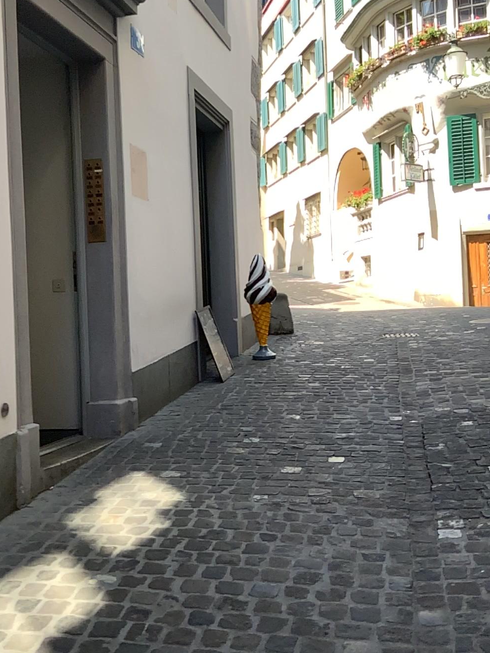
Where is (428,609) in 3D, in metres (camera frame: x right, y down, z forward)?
(0.56, 0.87, 2.49)

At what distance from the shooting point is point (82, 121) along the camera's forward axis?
16.0 feet

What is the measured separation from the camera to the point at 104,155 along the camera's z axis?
4814 mm

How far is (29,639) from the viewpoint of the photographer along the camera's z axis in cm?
236

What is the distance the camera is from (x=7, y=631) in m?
2.40

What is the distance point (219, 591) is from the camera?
2.64m

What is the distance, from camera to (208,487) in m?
3.68

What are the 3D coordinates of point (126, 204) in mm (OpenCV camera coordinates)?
(-743, -769, 4926)

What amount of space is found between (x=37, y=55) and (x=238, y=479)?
2.68m

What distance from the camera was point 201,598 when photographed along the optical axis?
2.59m

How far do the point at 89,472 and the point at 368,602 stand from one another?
188 cm

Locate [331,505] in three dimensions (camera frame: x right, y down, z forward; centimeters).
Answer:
(36, 75, 339)

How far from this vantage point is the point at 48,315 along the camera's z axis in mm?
4928

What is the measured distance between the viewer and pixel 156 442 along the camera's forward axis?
4.52 metres
